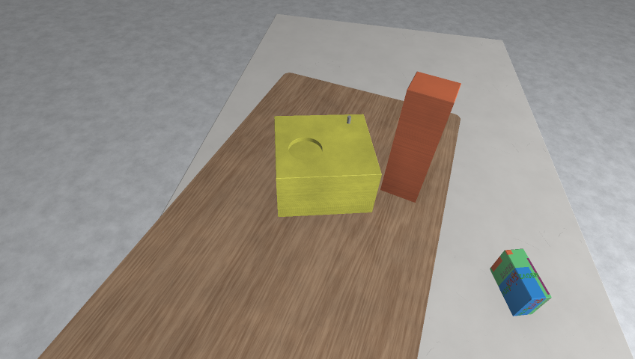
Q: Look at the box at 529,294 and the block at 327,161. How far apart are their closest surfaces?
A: 160 millimetres
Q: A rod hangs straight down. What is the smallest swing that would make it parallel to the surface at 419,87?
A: 89 deg
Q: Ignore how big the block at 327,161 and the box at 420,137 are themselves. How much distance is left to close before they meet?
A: 20 millimetres
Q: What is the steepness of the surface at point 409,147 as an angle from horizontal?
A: 90 deg
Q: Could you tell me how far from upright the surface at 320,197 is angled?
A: 0 deg
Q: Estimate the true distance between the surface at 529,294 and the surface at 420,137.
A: 205 millimetres
